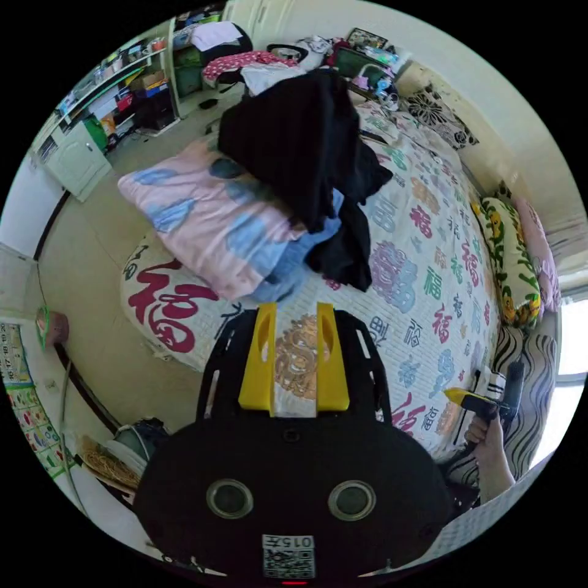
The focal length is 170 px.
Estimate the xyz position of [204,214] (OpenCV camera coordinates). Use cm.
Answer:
(-11.0, -10.2, 17.5)

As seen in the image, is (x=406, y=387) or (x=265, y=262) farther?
(x=406, y=387)

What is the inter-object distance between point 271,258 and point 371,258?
0.284 meters

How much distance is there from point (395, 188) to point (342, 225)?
1.224 feet

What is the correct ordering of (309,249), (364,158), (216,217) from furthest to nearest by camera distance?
(364,158), (309,249), (216,217)

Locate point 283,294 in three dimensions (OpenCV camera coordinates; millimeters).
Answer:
(-22, -8, 313)

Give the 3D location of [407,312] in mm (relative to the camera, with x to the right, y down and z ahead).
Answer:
(293, 35, 397)

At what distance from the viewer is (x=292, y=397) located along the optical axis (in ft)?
1.040

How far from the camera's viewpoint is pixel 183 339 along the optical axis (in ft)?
0.925

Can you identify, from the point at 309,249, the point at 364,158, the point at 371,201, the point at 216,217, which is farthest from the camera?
the point at 371,201

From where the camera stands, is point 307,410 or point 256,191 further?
point 307,410

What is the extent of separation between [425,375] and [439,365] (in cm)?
7.8

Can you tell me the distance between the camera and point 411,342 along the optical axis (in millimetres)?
390

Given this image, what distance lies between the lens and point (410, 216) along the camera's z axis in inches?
17.82

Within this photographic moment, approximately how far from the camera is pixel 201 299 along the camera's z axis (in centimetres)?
29.8

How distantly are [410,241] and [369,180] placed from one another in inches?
8.55

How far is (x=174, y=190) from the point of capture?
0.545 ft

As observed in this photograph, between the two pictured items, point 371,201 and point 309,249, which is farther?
point 371,201

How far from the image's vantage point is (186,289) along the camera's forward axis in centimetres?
28.9

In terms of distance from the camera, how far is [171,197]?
163 millimetres

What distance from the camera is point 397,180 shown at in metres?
0.475

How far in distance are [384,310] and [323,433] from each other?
0.395 metres

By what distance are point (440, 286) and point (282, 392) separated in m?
0.561
